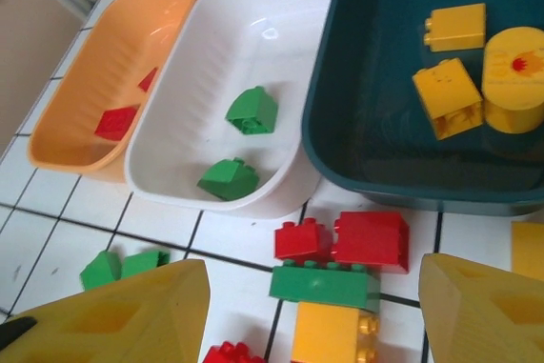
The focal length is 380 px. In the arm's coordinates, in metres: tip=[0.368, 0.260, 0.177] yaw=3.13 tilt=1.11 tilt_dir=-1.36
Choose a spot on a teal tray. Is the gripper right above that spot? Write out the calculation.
Teal tray: at (328, 95)
Where the gripper would land: (429, 341)
Error right in the image: about -0.031 m
Error up in the image: about 0.149 m
Image right, in the arm's axes = (cos(yaw), sin(yaw)) = (cos(3.13), sin(3.13)) = (-1.000, 0.012)
Image up, in the arm's axes = (-sin(yaw), cos(yaw)) = (-0.012, -1.000)
Move = error right * image right + error up * image up = -0.031 * (-1.000, 0.012) + 0.149 * (-0.012, -1.000) = (0.029, -0.149) m
Goal = tip + move = (0.368, 0.260) + (0.029, -0.149) = (0.397, 0.111) m
Distance to move = sqrt(0.029^2 + (-0.149)^2) = 0.152 m
Lined up (within 0.02 m)? 0.152 >= 0.02, so no
